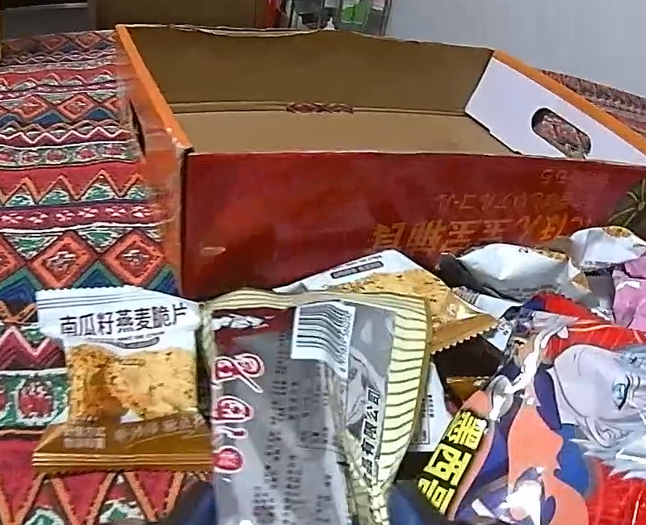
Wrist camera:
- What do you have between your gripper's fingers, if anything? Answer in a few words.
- a silver packet with yellow stripes
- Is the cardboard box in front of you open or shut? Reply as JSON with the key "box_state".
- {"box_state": "open"}
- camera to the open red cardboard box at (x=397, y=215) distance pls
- approx. 27.0 centimetres
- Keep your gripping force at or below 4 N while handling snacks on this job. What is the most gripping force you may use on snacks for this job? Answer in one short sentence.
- I may use at most 4 N of gripping force.
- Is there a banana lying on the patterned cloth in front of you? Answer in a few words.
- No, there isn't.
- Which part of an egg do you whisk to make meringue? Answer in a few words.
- the egg white
